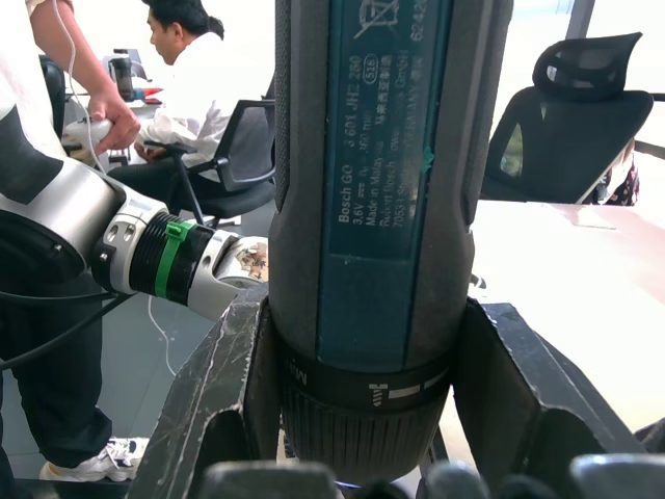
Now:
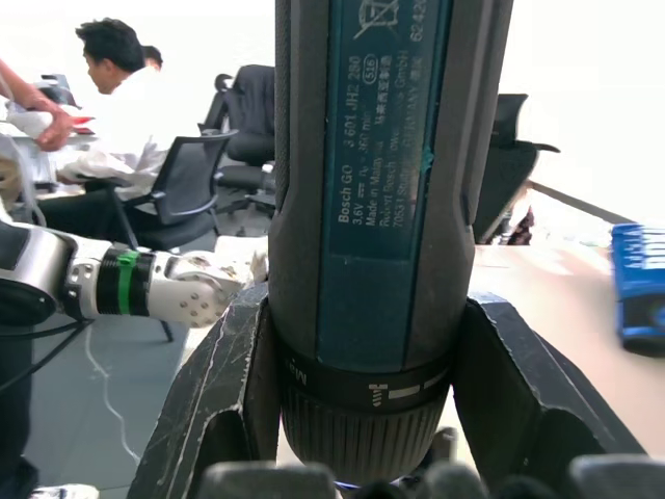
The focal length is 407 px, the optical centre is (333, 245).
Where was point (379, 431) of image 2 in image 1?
on the gripper
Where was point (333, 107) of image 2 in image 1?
on the gripper
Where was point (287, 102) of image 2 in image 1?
on the gripper
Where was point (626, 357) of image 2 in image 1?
out of view
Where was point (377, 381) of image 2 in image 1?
on the gripper
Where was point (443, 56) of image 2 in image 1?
on the gripper
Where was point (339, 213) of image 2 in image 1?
moved
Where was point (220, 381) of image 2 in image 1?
on the gripper
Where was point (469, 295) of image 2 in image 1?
on the gripper
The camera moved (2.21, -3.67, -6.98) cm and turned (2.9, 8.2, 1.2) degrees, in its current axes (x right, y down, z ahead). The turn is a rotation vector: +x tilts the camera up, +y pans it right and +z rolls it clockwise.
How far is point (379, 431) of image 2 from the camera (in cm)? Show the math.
In image 1: it moves with the camera, so can't triangulate
Depth by eye ≈ 7.7 cm
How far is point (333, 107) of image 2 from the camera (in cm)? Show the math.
In image 1: it moves with the camera, so can't triangulate
Depth by eye ≈ 5.9 cm
